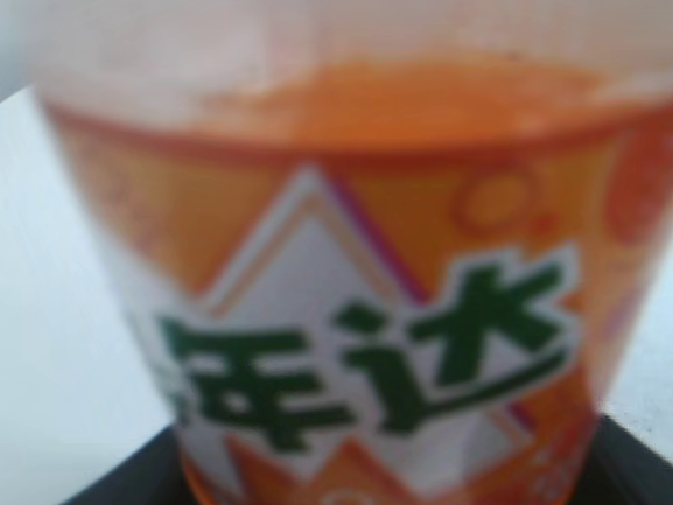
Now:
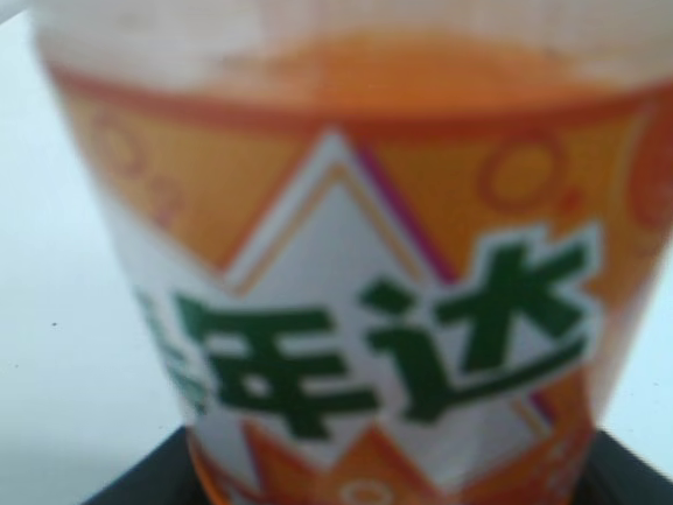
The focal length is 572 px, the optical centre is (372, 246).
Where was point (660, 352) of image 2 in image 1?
out of view
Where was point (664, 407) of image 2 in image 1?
out of view
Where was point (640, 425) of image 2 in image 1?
out of view
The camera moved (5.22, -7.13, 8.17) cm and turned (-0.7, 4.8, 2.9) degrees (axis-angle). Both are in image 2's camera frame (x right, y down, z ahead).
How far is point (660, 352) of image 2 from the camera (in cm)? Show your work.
Match in image 1: out of view, so can't triangulate
Depth by eye ≈ 21.1 cm
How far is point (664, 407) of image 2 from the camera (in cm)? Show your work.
Match in image 1: out of view, so can't triangulate
Depth by eye ≈ 19.4 cm
